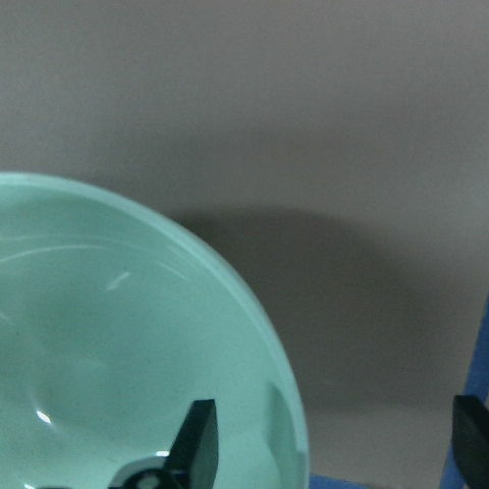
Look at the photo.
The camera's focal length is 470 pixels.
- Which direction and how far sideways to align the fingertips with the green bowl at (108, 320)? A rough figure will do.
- Seen from the wrist camera, the green bowl is offset from the fingertips by 0.09 m to the left.
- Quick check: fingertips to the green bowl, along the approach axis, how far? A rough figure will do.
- Only counting the approach direction, the green bowl is forward of the fingertip plane by 0.03 m.
